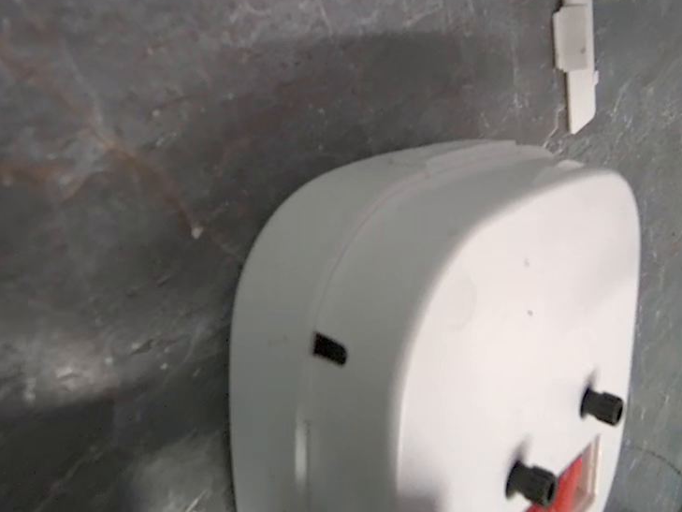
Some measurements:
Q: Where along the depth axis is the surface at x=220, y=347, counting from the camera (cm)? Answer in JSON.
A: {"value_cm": 11.0}
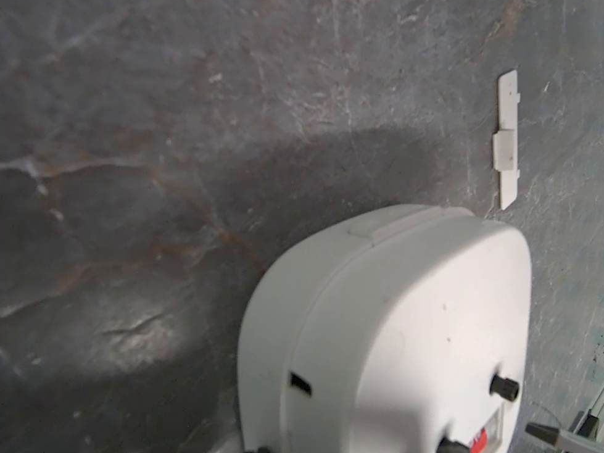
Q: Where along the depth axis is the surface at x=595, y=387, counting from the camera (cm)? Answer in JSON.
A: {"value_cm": 42.2}
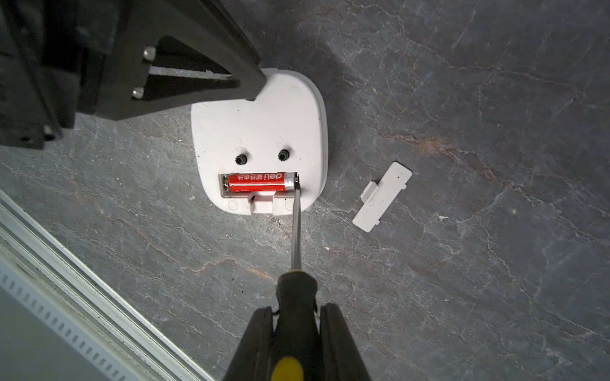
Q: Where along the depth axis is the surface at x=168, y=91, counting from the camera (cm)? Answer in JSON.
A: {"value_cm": 12.1}
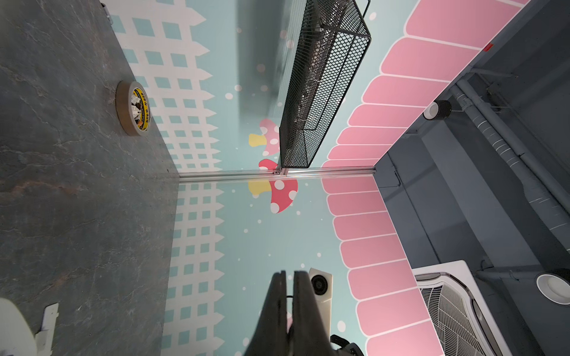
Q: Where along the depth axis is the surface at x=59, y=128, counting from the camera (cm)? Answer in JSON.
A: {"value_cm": 23.7}
